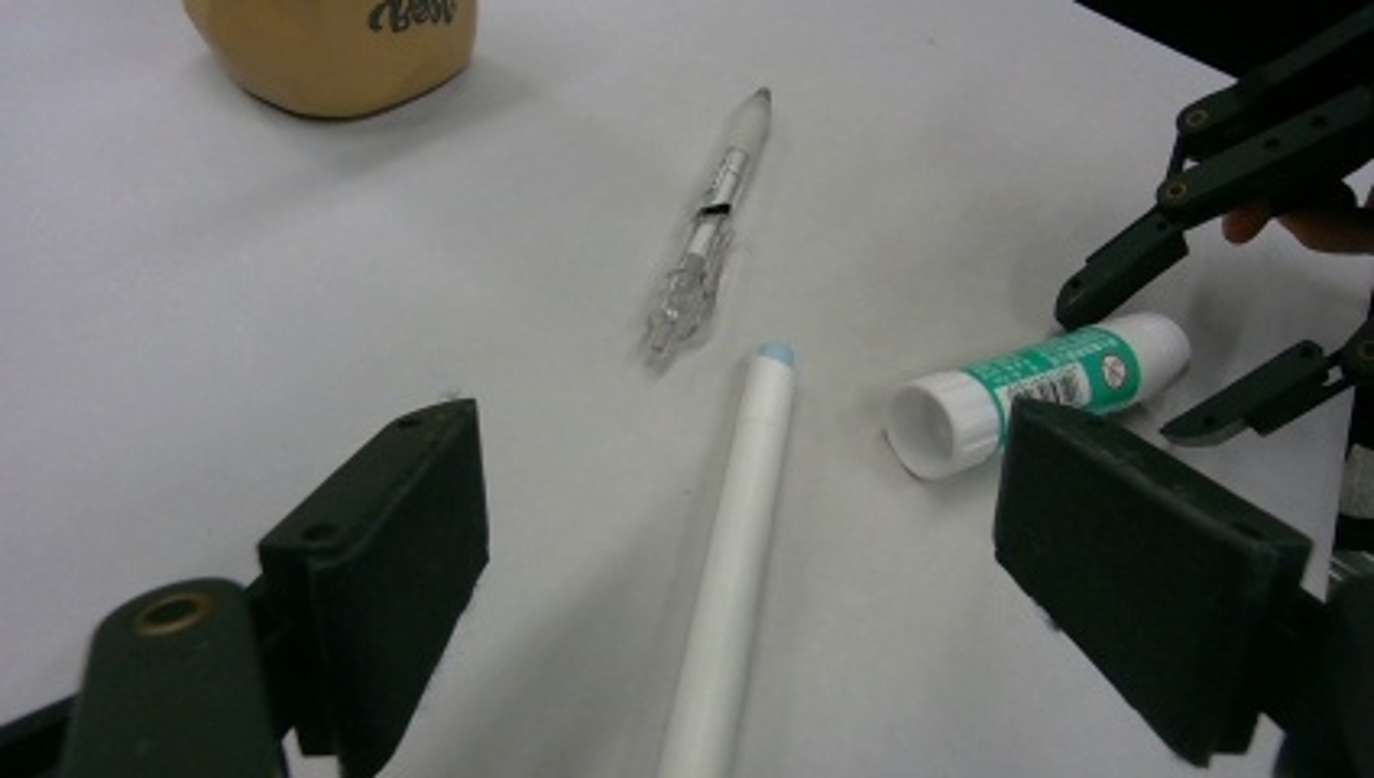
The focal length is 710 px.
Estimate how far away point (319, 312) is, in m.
0.175
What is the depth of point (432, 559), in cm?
8.0
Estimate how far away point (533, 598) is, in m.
0.144
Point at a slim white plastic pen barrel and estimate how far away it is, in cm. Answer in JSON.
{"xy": [704, 721], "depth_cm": 13.0}
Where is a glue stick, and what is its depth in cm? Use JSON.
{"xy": [1109, 364], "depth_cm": 19.1}
